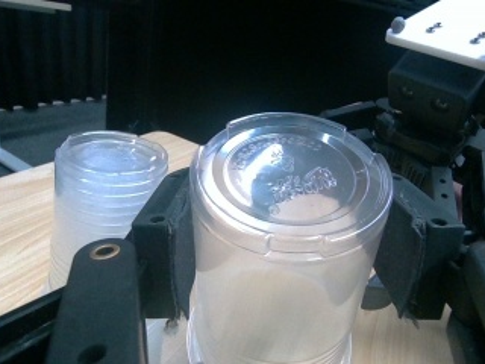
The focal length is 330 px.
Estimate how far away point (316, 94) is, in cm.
107.4
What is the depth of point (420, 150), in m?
0.184
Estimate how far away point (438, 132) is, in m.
0.181
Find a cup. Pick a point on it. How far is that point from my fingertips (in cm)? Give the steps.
Where the fingertips would meet: at (279, 204), depth ≈ 11.4 cm
Cup: at (293, 182), depth ≈ 8.5 cm
Forward = object depth − fingertip depth = 8.5 − 11.4 = -2.9 cm
Right of the fingertips ≈ 0.1 cm
Down from the fingertips ≈ -0.7 cm
Distance = √(forward² + right² + down²) = √((-2.9)² + 0.1² + (-0.7)²) = 3.0 cm
